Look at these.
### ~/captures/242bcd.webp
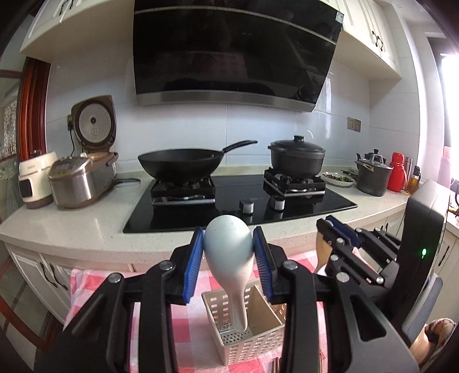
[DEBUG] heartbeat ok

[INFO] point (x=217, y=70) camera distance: 24.7 in.
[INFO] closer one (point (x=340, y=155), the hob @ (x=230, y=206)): The hob @ (x=230, y=206).
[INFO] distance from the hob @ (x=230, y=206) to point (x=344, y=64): 52.9 in.
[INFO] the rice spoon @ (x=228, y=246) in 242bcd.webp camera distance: 4.3 in.
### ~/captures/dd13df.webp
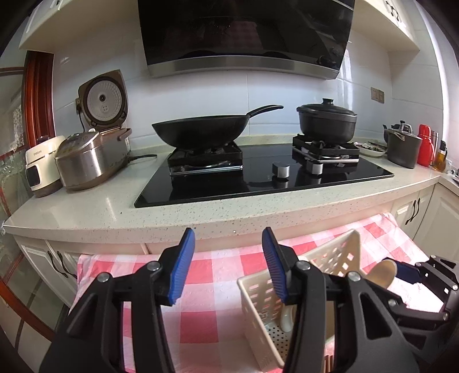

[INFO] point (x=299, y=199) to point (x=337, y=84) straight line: 35.9 in.
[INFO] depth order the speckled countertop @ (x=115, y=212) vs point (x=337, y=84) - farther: Point (x=337, y=84).
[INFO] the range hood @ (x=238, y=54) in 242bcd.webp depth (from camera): 23.0 in.
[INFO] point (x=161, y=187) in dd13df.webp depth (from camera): 16.7 in.
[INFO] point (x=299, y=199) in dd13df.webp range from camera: 13.5 in.
